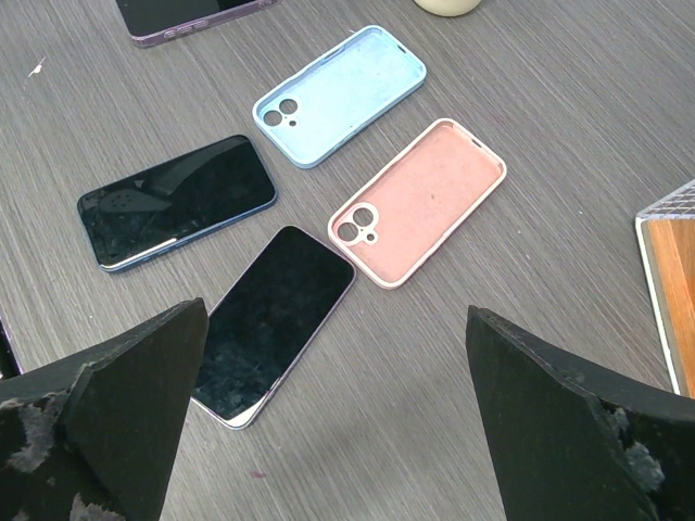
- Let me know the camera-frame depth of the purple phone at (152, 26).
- 42.5 cm
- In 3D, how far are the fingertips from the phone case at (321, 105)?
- 30.1 cm
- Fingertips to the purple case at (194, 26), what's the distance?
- 39.2 cm
